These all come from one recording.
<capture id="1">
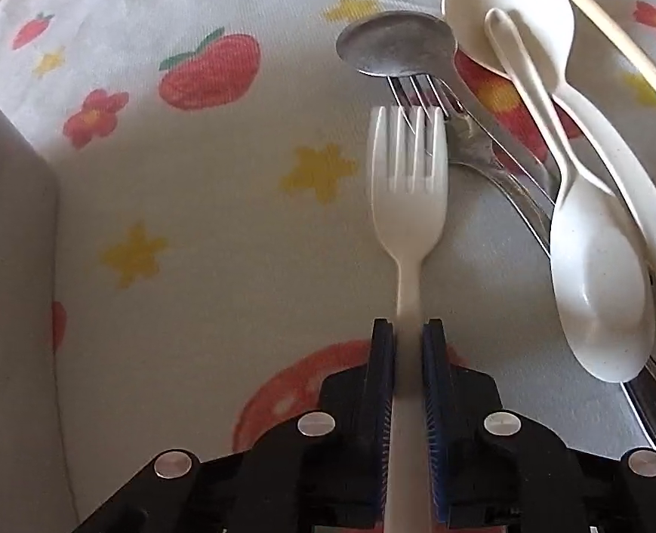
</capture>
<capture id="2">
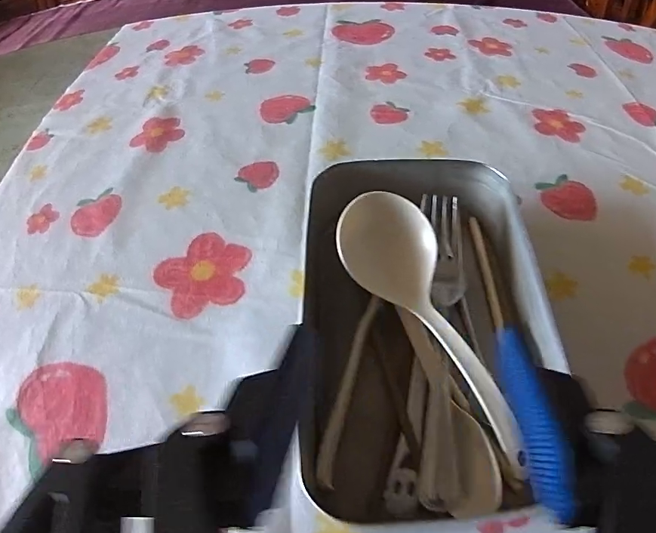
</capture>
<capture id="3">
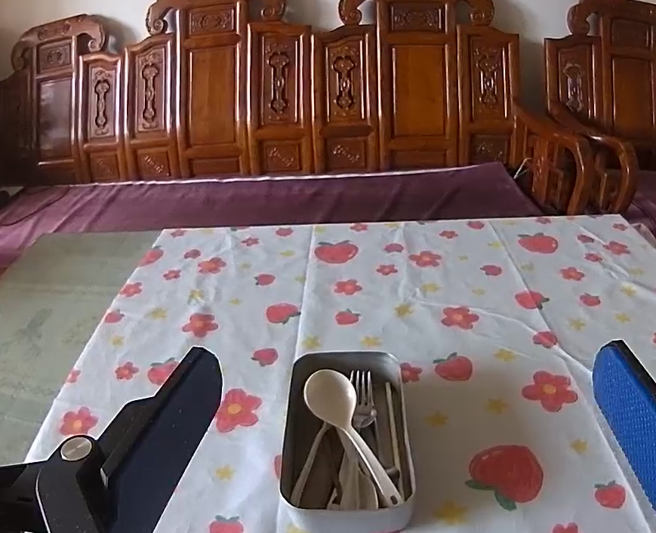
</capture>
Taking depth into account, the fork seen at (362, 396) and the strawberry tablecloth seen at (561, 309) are thirty-five centimetres apart.
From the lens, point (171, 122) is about one hundred fifty-four centimetres away.
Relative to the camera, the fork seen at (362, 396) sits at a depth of fifty-one centimetres.
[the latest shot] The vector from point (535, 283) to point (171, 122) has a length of one hundred thirty-four centimetres.
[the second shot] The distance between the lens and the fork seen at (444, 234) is twenty-seven centimetres.
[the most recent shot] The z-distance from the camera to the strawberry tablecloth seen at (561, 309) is sixty-five centimetres.
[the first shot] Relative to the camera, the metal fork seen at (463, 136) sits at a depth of fifteen centimetres.
